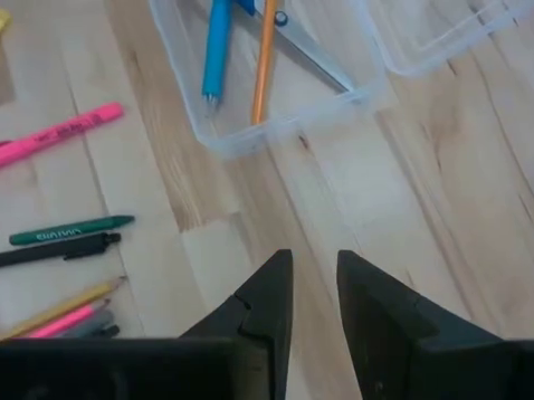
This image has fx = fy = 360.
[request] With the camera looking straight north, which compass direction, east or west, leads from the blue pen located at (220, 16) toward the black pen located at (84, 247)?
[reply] west
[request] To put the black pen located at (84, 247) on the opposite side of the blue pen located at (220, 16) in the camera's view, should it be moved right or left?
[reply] right
